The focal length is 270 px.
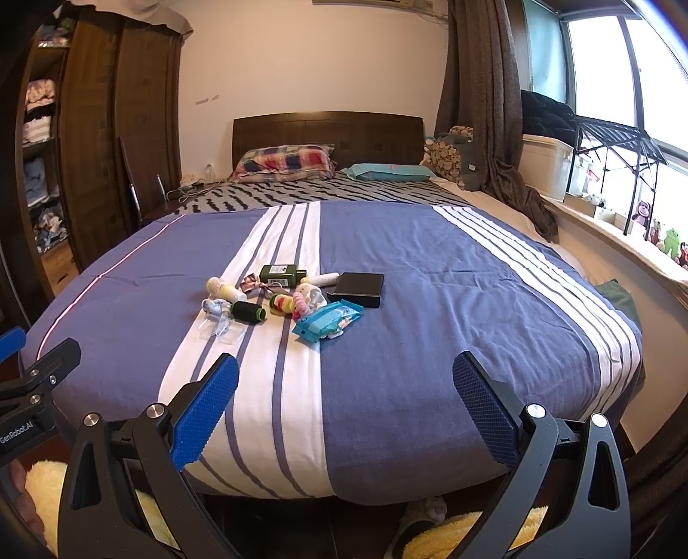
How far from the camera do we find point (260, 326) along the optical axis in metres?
0.359

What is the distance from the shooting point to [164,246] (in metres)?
0.644

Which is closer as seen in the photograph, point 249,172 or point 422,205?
point 422,205

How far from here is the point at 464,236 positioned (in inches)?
28.47

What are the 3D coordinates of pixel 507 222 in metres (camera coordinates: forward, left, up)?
(0.969, -0.711, 0.265)

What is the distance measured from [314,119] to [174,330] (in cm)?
187.5

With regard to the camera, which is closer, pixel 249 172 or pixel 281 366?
pixel 281 366

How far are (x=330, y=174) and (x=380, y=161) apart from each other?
0.537m

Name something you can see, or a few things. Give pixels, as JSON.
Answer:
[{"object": "window", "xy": [610, 82]}]

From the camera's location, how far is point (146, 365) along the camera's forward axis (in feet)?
0.899

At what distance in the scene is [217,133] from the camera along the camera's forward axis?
5.667ft

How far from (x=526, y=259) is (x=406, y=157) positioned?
5.076 ft

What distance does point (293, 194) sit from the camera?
1224 mm

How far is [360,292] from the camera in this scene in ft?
1.307

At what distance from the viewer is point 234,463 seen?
0.230 meters

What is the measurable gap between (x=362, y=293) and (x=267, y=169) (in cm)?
143.8

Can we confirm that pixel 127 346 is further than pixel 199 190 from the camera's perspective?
No

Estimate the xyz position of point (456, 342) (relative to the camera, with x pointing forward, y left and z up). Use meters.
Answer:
(0.319, -0.147, -0.078)
